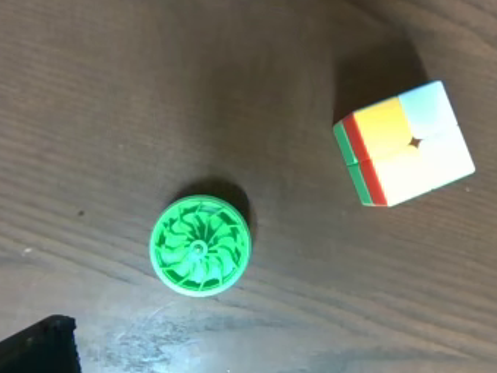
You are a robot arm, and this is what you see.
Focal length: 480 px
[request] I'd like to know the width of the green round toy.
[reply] 5.2 cm
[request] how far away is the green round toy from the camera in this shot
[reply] 24.0 cm
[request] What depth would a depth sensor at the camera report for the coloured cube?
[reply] 23.1 cm
